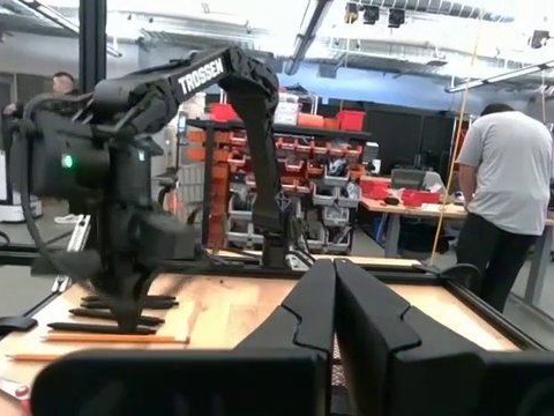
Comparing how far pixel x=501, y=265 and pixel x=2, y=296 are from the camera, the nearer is pixel x=501, y=265.
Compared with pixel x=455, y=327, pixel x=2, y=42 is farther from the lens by 3.7 meters.
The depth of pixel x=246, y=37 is 4.5 meters.
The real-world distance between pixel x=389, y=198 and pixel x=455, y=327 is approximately 1.9 meters.
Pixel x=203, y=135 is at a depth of 2.4 meters.
